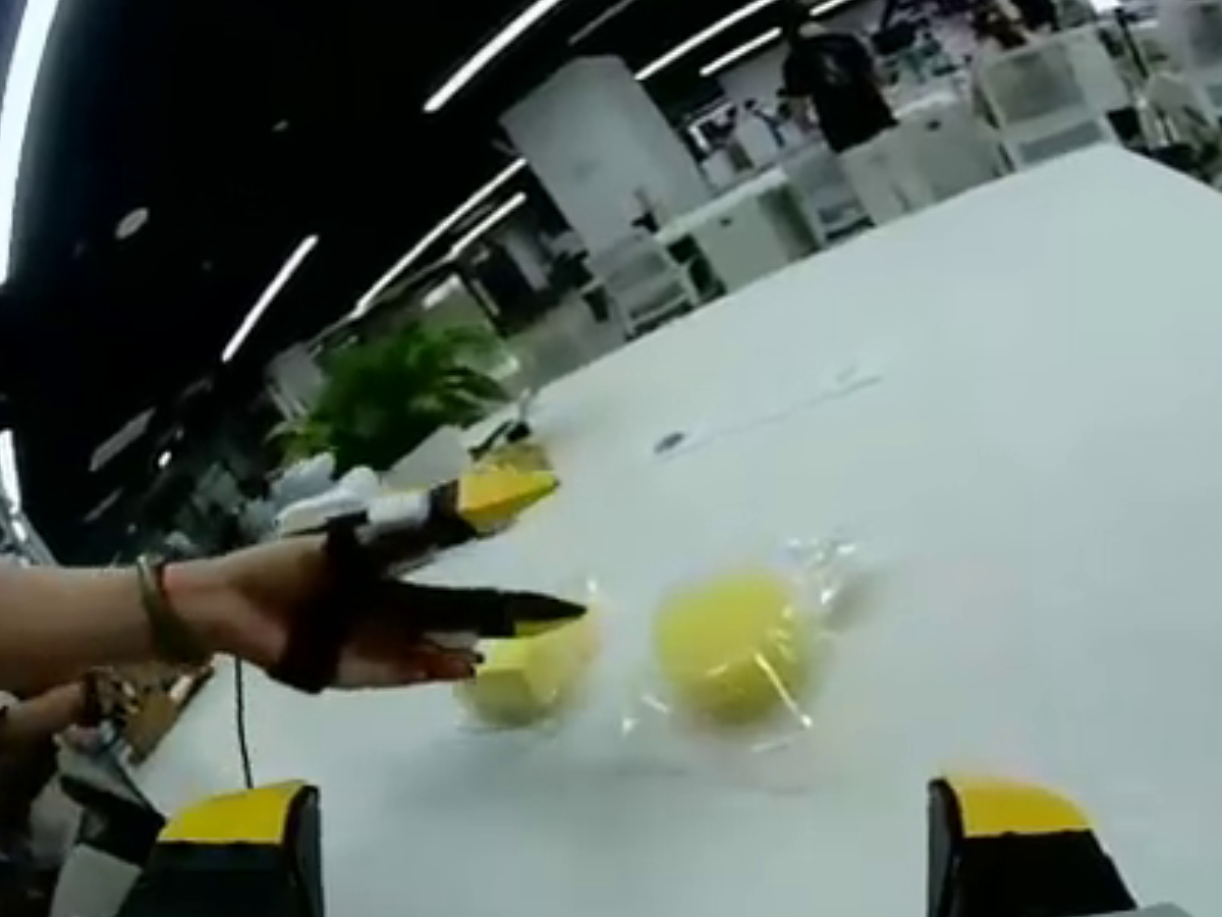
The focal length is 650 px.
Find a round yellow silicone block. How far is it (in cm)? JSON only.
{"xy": [734, 640], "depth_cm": 32.7}
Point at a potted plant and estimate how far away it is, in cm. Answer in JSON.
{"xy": [410, 383], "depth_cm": 93.1}
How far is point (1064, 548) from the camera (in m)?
0.274
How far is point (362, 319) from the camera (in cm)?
539.8
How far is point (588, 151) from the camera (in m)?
5.173
